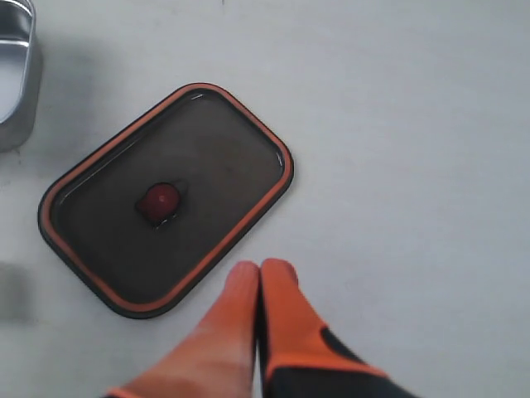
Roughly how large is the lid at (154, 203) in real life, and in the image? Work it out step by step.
Real span: about 21.4 cm
Endpoints: (80, 278), (248, 110)
Span in pixels = sqrt((248 - 80)^2 + (278 - 110)^2) = 238 px
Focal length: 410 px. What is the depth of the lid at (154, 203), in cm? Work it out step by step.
Depth = focal length * real span / span in pixels = 410 * 21.4 / 238 = 36.9 cm
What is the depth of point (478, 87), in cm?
49.9
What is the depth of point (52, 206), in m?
0.347
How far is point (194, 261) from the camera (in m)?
0.359
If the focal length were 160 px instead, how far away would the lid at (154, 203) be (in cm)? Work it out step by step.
Depth = focal length * real span / span in pixels = 160 * 21.4 / 238 = 14.4 cm
